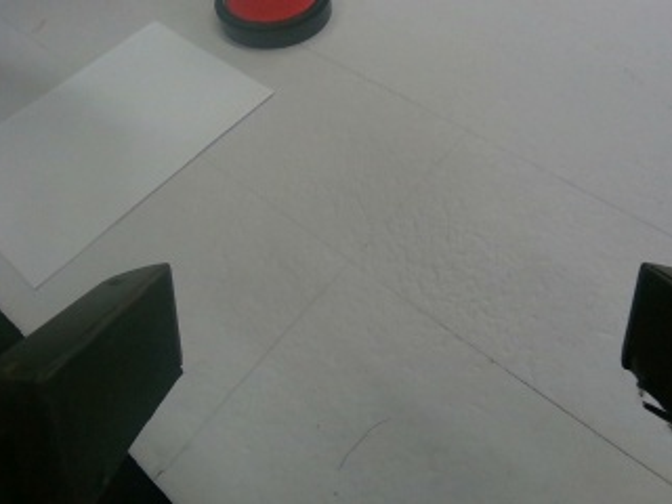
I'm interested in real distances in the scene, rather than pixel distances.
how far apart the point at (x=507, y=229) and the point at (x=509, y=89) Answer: 8.7 cm.
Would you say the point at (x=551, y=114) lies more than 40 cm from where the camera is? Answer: No.
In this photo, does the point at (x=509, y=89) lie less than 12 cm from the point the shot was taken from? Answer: No.
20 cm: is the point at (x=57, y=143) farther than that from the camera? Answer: Yes.
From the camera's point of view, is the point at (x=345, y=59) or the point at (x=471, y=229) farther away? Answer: The point at (x=345, y=59).
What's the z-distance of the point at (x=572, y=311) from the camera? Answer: 17.3 cm.
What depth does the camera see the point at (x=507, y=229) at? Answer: 19.4 cm.
